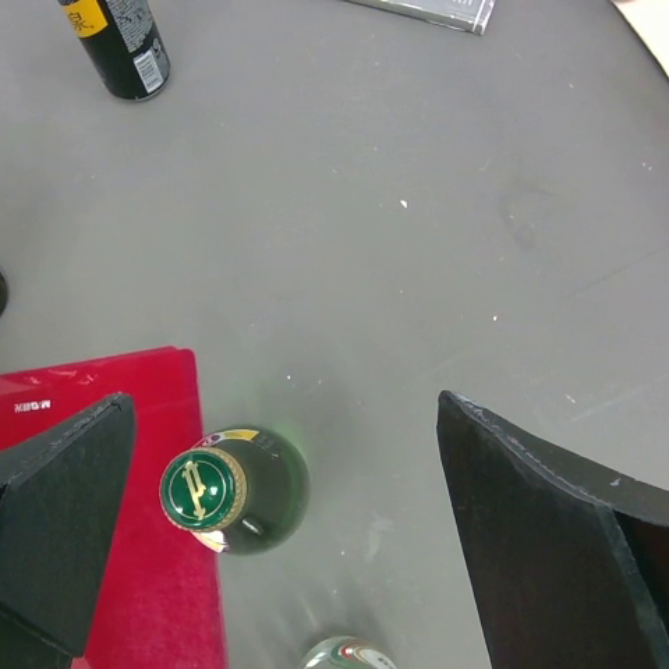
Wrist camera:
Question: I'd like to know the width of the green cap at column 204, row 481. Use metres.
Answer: 0.028

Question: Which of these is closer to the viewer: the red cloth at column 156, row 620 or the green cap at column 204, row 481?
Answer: green cap

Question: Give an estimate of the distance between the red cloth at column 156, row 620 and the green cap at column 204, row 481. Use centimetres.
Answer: 21.2

